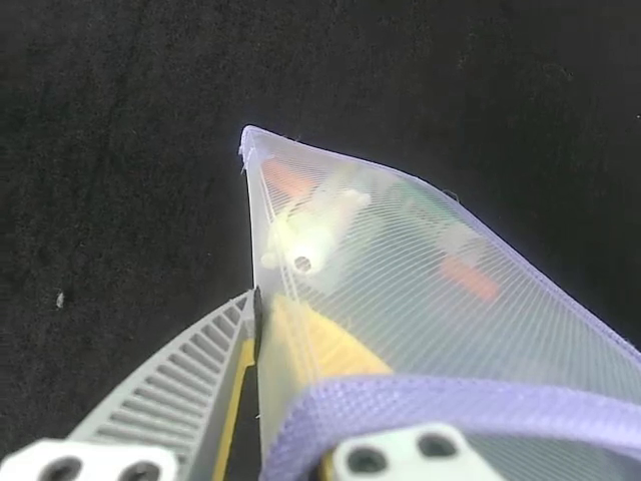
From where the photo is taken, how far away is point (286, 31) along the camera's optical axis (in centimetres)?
26.8

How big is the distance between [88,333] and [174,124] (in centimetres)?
13.0

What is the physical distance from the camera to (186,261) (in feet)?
0.88

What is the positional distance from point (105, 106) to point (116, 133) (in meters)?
0.02

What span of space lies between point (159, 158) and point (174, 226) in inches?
1.58

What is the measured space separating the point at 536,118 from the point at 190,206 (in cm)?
22.5

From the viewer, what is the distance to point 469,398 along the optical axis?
91 mm

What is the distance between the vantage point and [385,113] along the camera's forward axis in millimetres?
280

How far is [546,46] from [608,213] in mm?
117

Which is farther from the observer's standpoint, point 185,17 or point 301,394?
point 185,17

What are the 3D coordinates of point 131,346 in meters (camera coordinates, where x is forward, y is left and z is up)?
(0.267, 0.104, -0.065)

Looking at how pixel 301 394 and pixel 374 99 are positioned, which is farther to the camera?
pixel 374 99

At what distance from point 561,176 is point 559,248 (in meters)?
0.05

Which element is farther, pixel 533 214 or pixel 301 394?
pixel 533 214

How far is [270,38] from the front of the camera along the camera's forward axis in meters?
0.27

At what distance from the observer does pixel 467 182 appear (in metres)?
0.29

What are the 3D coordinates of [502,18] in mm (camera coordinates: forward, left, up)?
(287, -120, 136)

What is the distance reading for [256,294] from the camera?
14.1 cm

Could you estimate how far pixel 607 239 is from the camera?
0.31 meters

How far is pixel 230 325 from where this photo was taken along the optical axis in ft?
0.38

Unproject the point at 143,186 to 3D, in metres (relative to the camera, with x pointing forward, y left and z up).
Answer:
(0.263, 0.096, 0.028)
